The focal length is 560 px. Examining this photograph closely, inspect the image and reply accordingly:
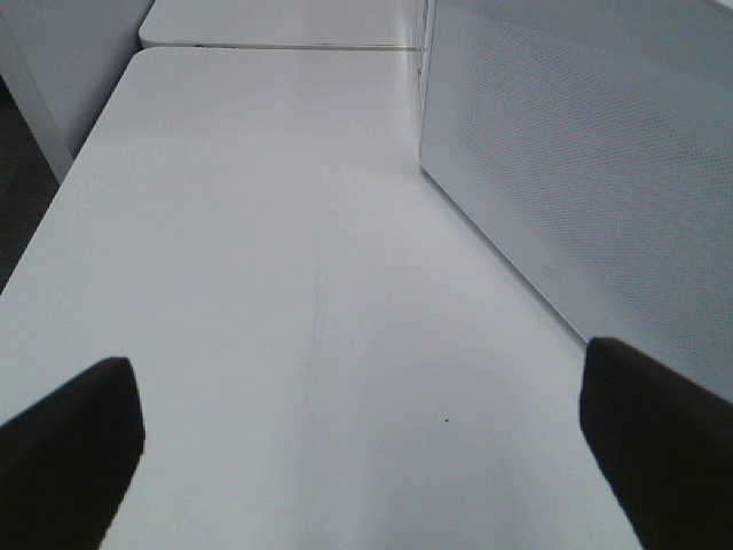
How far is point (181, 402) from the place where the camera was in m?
0.375

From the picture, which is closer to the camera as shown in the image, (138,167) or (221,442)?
(221,442)

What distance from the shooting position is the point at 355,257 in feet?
1.506

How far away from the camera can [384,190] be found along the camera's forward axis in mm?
511

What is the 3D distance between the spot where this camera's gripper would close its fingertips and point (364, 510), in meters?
0.239

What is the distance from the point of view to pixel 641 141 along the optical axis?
0.964 ft

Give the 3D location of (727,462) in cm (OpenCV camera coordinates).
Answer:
(5.0, 2.9, 7.8)

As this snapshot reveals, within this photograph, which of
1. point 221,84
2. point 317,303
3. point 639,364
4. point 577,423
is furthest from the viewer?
point 221,84

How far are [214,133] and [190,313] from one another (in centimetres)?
22.1

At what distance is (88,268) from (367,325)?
0.227m

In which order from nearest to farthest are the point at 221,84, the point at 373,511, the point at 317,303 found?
1. the point at 373,511
2. the point at 317,303
3. the point at 221,84

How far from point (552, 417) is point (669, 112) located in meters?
0.199

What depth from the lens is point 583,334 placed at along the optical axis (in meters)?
0.396

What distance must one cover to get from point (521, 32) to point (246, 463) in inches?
12.24

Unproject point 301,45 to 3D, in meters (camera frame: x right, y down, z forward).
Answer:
(-0.075, -0.245, 0.680)

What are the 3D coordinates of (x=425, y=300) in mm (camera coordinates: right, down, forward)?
(47, 39, 429)

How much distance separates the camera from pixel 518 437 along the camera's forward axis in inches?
14.11

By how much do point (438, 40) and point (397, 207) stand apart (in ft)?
0.464

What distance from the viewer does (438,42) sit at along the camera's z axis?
0.429 metres

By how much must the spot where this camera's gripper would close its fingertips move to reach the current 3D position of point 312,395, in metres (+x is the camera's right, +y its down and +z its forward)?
(-0.035, 0.066, 0.257)

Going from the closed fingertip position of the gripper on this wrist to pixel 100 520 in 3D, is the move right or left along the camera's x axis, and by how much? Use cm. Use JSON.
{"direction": "left", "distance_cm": 4.8}

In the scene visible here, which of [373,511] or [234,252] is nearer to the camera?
[373,511]

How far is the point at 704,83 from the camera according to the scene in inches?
9.90

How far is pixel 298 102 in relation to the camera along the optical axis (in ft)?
1.982

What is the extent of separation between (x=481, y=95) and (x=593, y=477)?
0.259m

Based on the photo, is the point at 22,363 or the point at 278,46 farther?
the point at 278,46

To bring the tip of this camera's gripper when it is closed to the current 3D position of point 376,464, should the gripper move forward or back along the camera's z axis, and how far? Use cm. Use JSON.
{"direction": "forward", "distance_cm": 22.5}
